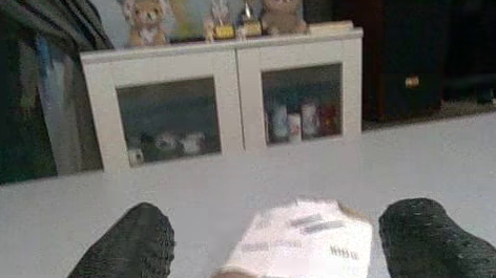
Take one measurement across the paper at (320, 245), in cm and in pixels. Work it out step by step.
Physical size ≈ 10.6 cm
Edges: (244, 231), (369, 254)
Size in the image = √((369 - 244)² + (254 - 231)²) = 127 px
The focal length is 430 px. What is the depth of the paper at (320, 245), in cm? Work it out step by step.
Depth = focal length × physical size / size in the image = 430 × 10.6 / 127 = 35.9 cm
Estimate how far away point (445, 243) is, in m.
0.080
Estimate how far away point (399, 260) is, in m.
0.092
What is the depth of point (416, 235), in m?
0.087
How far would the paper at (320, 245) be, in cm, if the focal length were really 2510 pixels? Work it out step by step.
Depth = focal length × physical size / size in the image = 2510 × 10.6 / 127 = 209.5 cm
